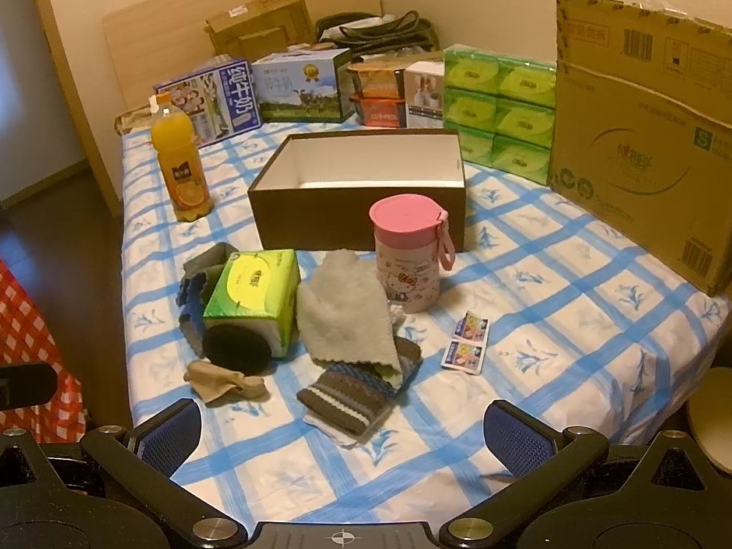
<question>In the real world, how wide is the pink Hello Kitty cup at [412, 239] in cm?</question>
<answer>10</answer>
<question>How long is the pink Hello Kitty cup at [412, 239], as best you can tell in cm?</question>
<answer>16</answer>
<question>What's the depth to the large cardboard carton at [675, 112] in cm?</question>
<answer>45</answer>
